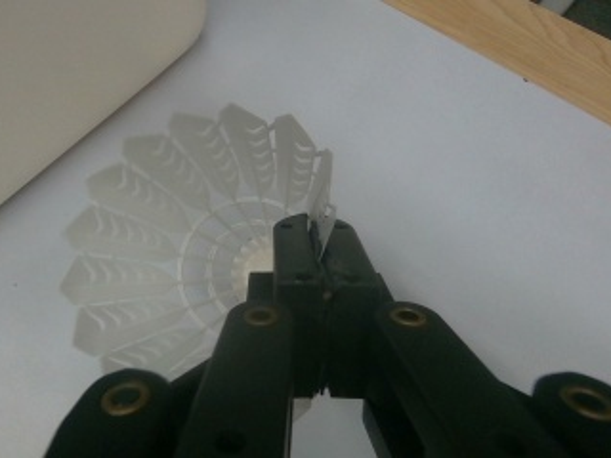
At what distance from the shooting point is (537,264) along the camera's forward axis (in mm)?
203

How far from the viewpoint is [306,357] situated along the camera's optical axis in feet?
0.263

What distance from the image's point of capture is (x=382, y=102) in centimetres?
23.1

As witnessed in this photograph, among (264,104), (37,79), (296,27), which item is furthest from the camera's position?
(296,27)

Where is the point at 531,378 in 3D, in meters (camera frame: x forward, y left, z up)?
(0.181, -0.094, -0.063)

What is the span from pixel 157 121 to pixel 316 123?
8.3 centimetres

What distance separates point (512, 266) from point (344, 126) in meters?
0.105

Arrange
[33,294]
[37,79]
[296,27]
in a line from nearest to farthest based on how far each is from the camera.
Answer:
[37,79] → [33,294] → [296,27]

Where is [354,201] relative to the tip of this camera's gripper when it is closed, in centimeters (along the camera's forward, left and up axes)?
(9.2, -2.4, 2.0)

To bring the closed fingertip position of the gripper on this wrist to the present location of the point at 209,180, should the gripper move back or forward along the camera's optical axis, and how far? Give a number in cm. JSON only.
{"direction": "forward", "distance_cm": 5.3}

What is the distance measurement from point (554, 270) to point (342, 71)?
14.8cm

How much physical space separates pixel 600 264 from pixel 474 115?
0.312 feet

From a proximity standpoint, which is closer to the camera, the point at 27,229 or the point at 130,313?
the point at 130,313

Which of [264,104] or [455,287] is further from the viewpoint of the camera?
[264,104]

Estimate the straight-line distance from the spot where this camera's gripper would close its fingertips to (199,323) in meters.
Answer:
0.071

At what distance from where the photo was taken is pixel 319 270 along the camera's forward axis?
0.089 meters

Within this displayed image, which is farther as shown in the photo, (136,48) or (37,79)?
(136,48)

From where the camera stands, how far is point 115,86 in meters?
0.187

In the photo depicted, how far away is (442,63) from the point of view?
247 millimetres

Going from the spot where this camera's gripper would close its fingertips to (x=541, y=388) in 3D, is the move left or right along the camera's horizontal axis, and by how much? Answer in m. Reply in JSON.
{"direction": "right", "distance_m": 0.035}

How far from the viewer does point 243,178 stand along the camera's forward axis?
0.168 m

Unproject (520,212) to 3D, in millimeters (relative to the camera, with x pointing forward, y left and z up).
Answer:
(212, -104, 8)

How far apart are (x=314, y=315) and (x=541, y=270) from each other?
161 millimetres

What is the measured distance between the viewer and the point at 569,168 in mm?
227

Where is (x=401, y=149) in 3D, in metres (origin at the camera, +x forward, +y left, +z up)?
(0.220, -0.049, 0.041)

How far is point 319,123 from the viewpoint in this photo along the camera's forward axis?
0.221 m
